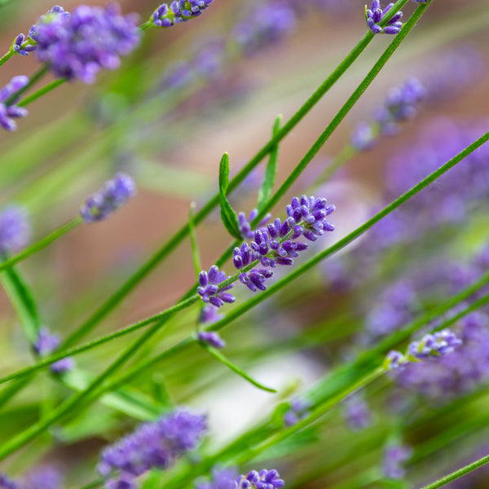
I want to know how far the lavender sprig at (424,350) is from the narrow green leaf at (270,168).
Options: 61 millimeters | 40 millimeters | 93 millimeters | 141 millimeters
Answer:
93 millimeters
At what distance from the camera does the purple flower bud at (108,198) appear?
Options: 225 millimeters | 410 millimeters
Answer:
410 millimeters
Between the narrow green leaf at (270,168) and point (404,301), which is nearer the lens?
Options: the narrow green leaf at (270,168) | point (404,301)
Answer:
the narrow green leaf at (270,168)
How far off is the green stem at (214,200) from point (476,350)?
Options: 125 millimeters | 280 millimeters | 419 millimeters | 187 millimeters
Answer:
187 millimeters
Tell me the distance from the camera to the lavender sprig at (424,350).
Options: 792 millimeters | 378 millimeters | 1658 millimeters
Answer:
378 millimeters
